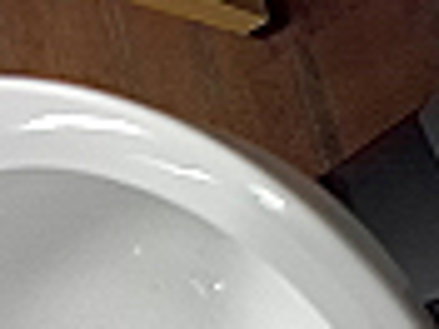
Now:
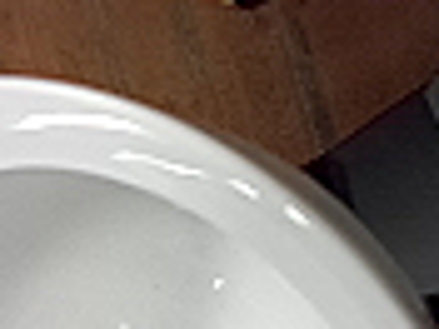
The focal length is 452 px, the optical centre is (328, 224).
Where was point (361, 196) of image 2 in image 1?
[362, 211]
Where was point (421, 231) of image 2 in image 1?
[416, 243]
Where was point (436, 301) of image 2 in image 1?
[432, 309]
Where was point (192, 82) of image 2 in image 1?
[208, 105]
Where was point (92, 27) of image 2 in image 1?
[117, 54]
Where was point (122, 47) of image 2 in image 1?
[144, 73]
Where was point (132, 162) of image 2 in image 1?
moved
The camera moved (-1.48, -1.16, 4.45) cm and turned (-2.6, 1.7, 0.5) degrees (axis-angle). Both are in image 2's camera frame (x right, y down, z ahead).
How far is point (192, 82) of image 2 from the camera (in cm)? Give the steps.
Same point in image 1: (208, 105)
Lens distortion: small
Corrected for the turn = (208, 105) rotated by (2.6, -1.7, -0.5) degrees = (191, 83)
Shift in x = 191 − 192 = -1 px, too small to triangulate
Estimated depth ≈ 106.5 cm
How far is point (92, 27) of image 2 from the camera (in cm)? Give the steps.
Same point in image 1: (117, 54)
Lens distortion: small
Corrected for the turn = (117, 54) rotated by (2.6, -1.7, -0.5) degrees = (95, 29)
Shift in x = 95 − 92 = 3 px, too small to triangulate
Estimated depth ≈ 125.3 cm
